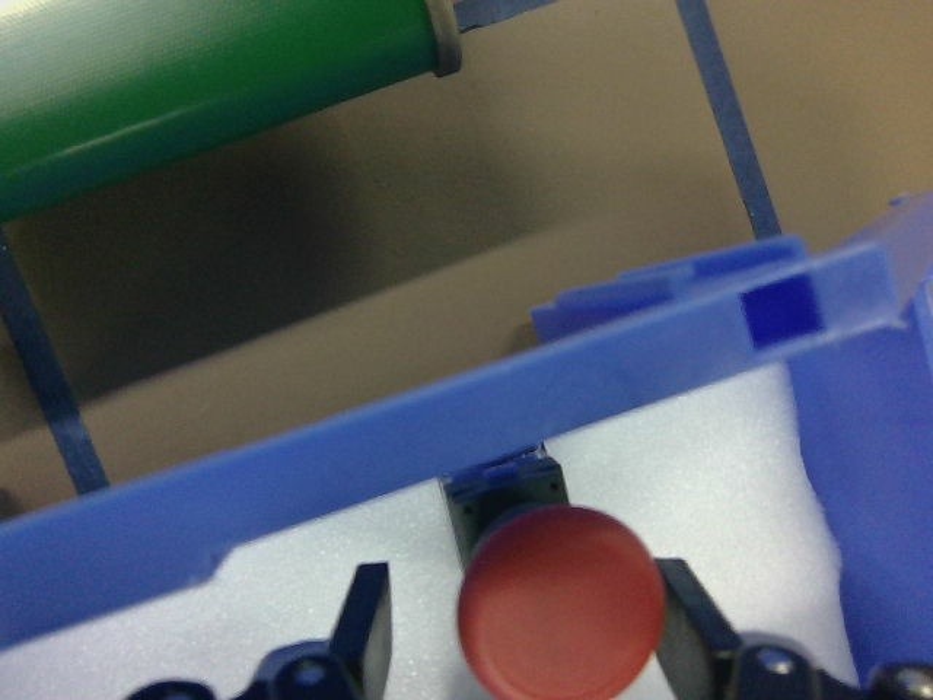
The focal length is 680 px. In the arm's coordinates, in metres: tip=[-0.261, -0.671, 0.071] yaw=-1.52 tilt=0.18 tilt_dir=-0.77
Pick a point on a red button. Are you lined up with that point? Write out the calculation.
Red button: pixel (561, 594)
Spot straight below the gripper: (519, 594)
Gap right in the image ≈ 0.006 m
Gap up in the image ≈ 0.005 m
Image right, in the arm's axes = (cos(yaw), sin(yaw)) = (cos(-1.52), sin(-1.52)) = (0.051, -0.999)
Image up, in the arm's axes = (-sin(yaw), cos(yaw)) = (0.999, 0.051)
Move = gap right · image right + gap up · image up = 0.006 · (0.051, -0.999) + 0.005 · (0.999, 0.051) = (0.005, -0.006) m
New position = tip + move = (-0.261, -0.671) + (0.005, -0.006) = (-0.256, -0.677) m
Distance to move = √(0.005² + (-0.006)²) = 0.008 m
Lined up (within 0.02 m)? 0.008 < 0.02, so yes
